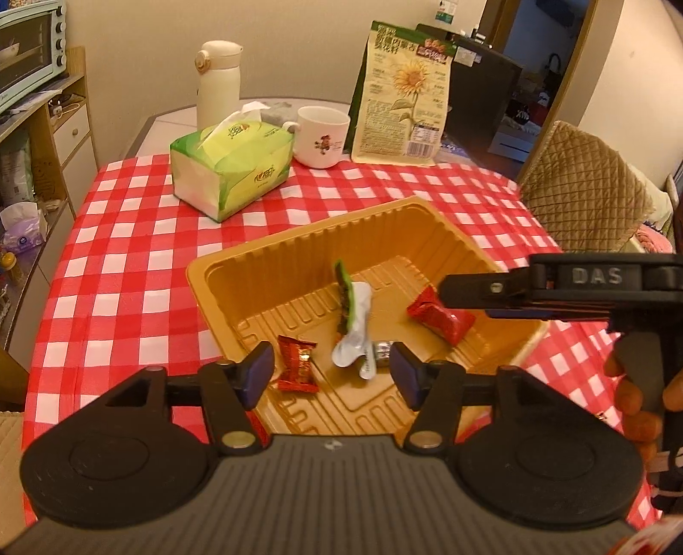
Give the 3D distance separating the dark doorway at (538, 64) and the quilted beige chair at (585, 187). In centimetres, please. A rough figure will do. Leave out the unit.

422

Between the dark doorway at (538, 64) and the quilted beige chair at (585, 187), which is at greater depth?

dark doorway

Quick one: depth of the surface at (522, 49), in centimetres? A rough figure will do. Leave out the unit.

291

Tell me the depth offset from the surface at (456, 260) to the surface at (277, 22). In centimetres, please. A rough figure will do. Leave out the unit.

48

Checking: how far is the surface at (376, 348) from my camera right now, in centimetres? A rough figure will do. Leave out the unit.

27

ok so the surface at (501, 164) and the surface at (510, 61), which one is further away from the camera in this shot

surface at (501, 164)

